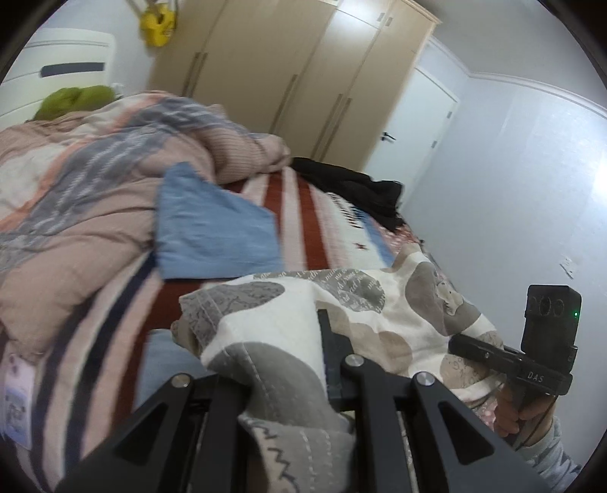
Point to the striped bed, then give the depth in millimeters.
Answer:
[296, 212], 782 millimeters

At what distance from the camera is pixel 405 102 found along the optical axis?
2080 millimetres

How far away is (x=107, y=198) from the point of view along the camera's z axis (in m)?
0.349

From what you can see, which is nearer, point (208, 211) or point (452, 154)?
point (208, 211)

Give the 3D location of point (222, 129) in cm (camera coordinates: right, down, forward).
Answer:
(-24.0, -38.3, 60.1)

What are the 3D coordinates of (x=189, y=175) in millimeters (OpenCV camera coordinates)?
(-249, -178, 449)

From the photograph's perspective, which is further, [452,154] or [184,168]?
[452,154]

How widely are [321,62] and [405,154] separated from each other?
1627 millimetres

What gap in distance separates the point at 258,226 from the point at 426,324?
44.1 cm

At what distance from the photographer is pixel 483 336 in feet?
0.496

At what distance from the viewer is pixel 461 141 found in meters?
2.030

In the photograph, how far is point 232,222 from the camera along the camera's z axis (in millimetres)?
496

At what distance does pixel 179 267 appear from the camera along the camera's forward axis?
15.41 inches

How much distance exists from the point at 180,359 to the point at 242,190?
0.636m

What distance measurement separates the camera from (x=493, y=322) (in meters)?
1.408

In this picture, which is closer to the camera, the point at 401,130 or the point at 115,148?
the point at 115,148

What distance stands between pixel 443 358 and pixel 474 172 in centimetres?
260.6

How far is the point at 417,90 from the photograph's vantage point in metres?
1.968

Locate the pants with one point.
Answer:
[341, 303]
